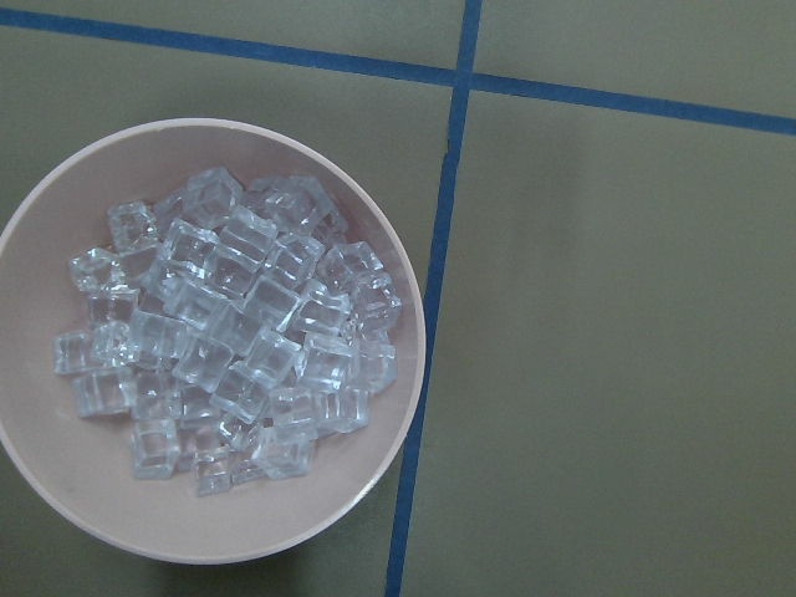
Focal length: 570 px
1. If the ice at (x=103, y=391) were knocked straight sideways toward the closer of the photo's left and right edges, which edge would it head for, left or right?
left
2. Which image half, left or right, should the arm drop a lid in so it is on the other side from the ice?
right
